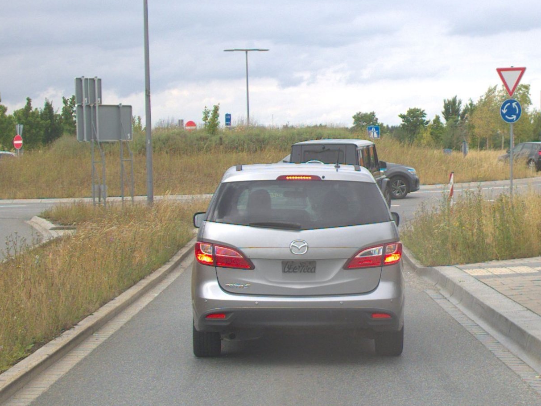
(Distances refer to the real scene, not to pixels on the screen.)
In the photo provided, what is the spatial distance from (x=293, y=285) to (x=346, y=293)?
0.42 metres

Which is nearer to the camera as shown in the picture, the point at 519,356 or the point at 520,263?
the point at 519,356

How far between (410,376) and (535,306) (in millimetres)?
3927

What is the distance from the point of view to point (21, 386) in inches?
410

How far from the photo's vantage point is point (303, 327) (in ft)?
38.5

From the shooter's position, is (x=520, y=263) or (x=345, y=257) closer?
(x=345, y=257)

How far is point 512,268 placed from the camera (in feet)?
67.6

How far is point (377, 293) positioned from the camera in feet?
38.8

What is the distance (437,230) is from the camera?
2555 centimetres

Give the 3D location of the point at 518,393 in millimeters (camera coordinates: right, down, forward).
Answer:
(1773, 1347, 10851)

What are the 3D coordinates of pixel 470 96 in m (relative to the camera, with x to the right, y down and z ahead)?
(4.92, -2.61, 37.50)

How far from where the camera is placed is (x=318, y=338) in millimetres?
12411

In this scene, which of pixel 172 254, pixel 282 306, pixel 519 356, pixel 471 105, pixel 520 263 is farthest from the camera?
pixel 471 105

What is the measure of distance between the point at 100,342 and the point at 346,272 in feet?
9.84

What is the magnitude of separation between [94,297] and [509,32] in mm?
23518

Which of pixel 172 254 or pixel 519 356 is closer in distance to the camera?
pixel 519 356

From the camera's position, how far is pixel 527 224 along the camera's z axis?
922 inches

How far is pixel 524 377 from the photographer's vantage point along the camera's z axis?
1133cm

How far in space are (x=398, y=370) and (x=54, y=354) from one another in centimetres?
272

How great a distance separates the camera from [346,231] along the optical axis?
11762 mm

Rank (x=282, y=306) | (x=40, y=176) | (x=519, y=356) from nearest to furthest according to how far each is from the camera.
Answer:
1. (x=282, y=306)
2. (x=519, y=356)
3. (x=40, y=176)

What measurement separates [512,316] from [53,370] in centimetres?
498

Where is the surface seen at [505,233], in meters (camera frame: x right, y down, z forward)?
(3.57, 0.46, 23.03)
